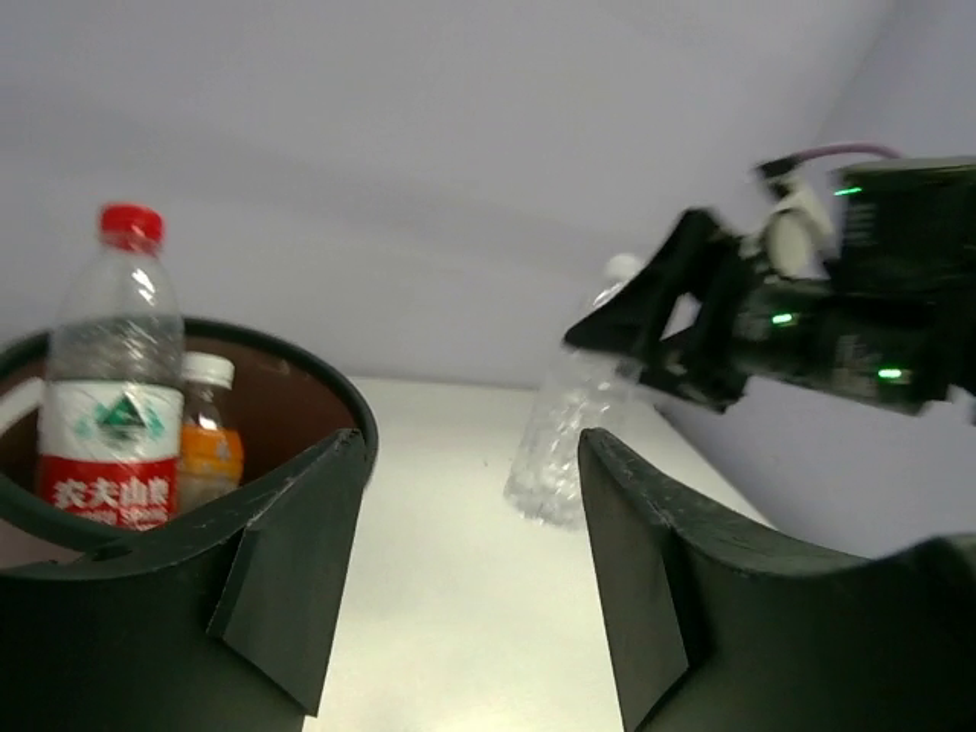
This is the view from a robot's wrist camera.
Is the red-capped bottle leftward or rightward of the gripper?
1: left
2: right
1
Should the TCP slide left or right to align with the dark brown round bin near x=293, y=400?
1: left
2: right
1
